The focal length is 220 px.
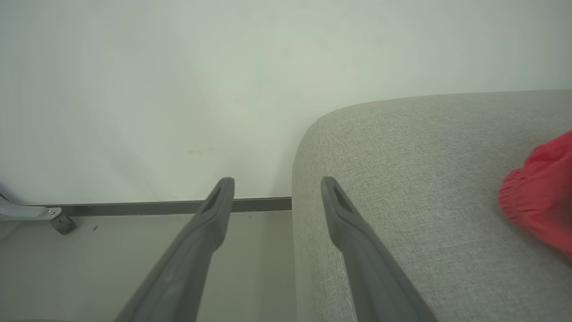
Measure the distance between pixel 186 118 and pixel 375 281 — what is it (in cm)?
47.3

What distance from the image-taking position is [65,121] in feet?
1.504

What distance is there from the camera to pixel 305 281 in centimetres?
19.7

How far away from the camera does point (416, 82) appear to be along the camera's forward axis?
0.376 m

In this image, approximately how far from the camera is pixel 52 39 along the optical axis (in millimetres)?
352

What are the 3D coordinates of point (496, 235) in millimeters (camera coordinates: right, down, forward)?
(131, 37, 132)

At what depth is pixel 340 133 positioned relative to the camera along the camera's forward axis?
270 mm

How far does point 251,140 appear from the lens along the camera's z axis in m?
0.476

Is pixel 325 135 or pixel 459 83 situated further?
pixel 459 83

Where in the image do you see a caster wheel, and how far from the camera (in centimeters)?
[60,222], 59.7 centimeters

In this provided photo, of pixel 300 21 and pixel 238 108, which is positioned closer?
pixel 300 21

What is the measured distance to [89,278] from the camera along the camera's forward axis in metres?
0.508

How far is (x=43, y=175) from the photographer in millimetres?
566

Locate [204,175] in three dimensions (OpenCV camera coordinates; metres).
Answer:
(-0.205, -0.005, 0.547)

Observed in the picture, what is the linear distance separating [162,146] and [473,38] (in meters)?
0.614

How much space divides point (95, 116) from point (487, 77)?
2.477 feet

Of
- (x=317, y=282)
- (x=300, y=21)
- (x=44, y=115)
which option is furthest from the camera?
(x=44, y=115)

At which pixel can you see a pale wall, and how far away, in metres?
[178,89], 0.408 metres

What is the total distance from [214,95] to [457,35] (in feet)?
1.362
